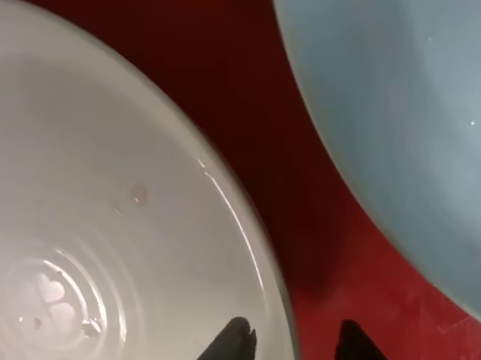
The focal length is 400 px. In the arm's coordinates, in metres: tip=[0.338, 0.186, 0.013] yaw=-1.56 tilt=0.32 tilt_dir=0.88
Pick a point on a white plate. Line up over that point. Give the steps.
White plate: pixel (64, 175)
Going straight down, the gripper lands at: (308, 298)
Offset right in the image ≈ -0.075 m
Offset up in the image ≈ 0.033 m
Image right, in the arm's axes = (cos(yaw), sin(yaw)) = (cos(-1.56), sin(-1.56)) = (0.011, -1.000)
Image up, in the arm's axes = (-sin(yaw), cos(yaw)) = (1.000, 0.011)
Move = offset right × image right + offset up × image up = -0.075 × (0.011, -1.000) + 0.033 × (1.000, 0.011) = (0.032, 0.075) m
New position = tip + move = (0.338, 0.186) + (0.032, 0.075) = (0.370, 0.261) m
Distance to move = √(0.032² + 0.075²) = 0.082 m
Lined up already (within 0.02 m)? 0.082 ≥ 0.02, so no
